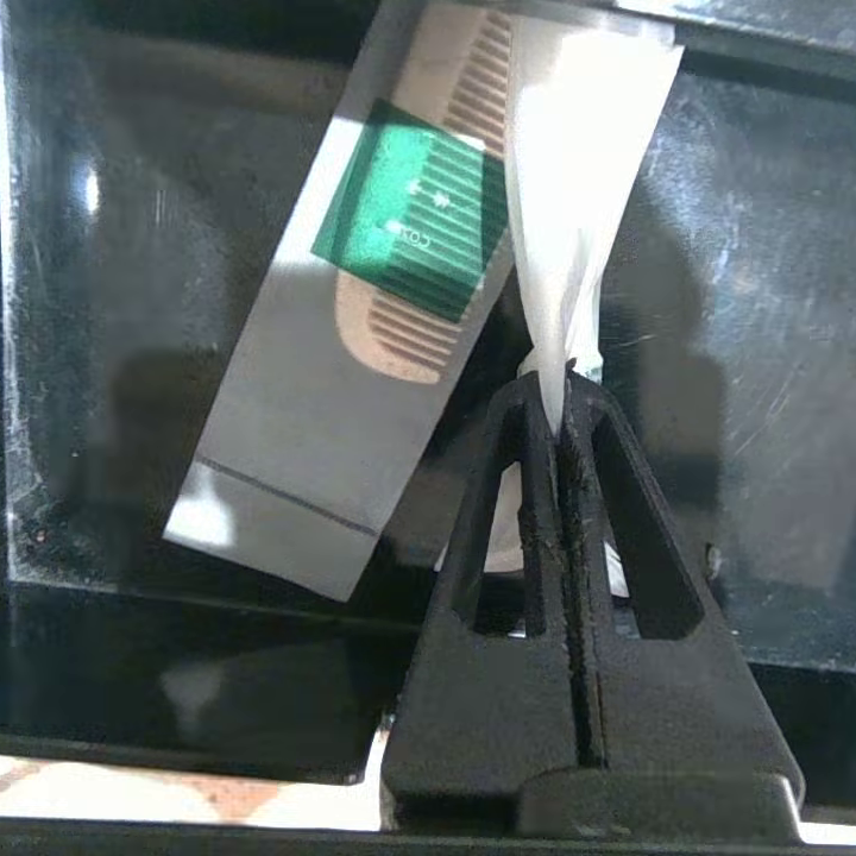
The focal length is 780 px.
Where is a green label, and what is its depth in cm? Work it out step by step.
Position in the image: (415, 221)
Opposite edges: (342, 176), (494, 249)
Span in the image = sqrt((494 - 342)^2 + (249 - 176)^2) = 169 px
Actual span ≈ 3.1 cm
Distance = focal length * actual span / span in the image = 780 * 3.1 / 169 = 14.3 cm
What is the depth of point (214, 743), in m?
0.130
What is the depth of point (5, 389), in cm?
14.9
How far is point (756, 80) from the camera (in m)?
0.138
